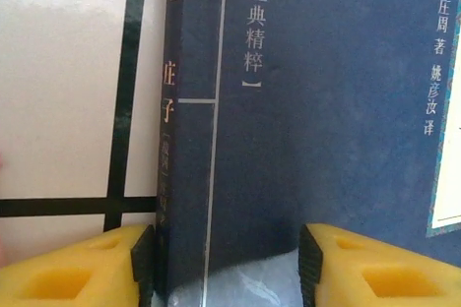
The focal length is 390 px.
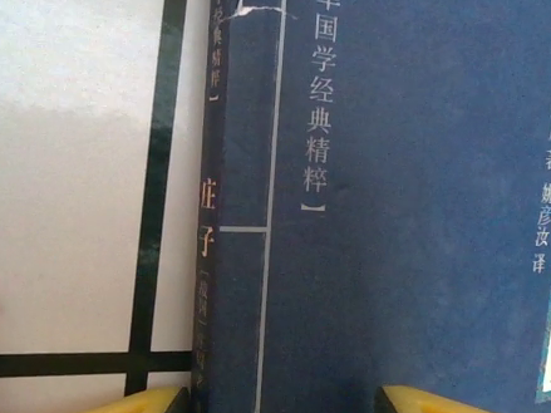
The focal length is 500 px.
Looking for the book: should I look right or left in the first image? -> right
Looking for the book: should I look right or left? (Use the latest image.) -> right
